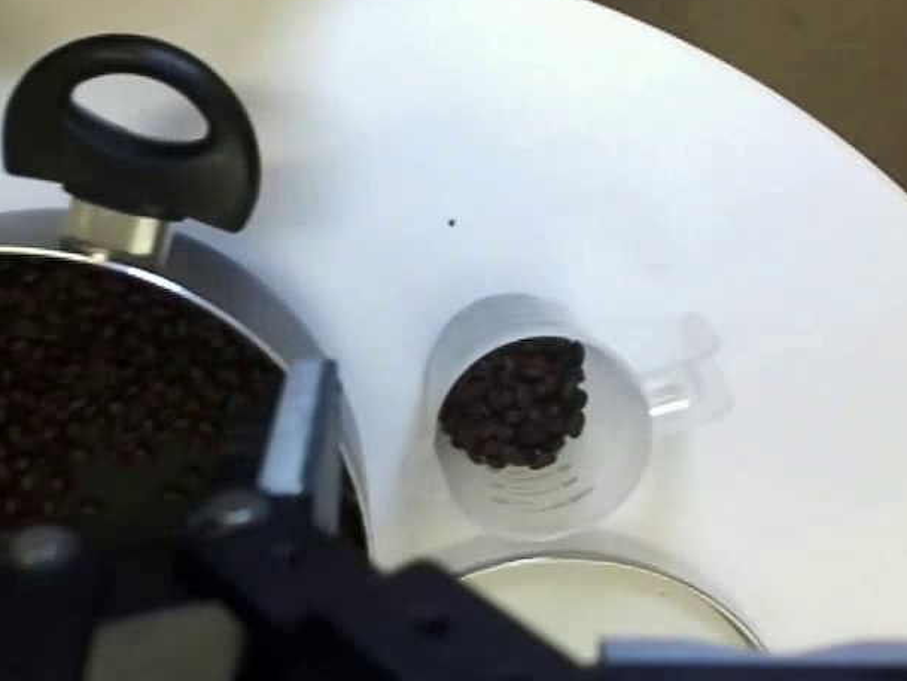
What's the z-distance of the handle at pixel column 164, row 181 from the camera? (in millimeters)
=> Maybe 356 mm.
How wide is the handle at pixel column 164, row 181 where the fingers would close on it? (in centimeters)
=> The handle at pixel column 164, row 181: about 8.0 cm.
